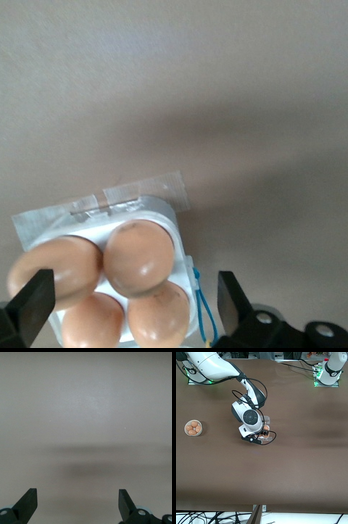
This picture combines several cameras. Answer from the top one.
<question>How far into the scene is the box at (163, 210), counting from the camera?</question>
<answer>About 0.185 metres.</answer>
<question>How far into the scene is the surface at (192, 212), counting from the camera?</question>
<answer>About 0.203 metres.</answer>
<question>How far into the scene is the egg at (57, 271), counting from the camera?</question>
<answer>About 0.143 metres.</answer>
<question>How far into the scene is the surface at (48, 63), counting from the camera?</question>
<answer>About 0.172 metres.</answer>
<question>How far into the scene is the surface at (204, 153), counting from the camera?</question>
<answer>About 0.191 metres.</answer>
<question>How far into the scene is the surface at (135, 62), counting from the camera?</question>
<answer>About 0.174 metres.</answer>
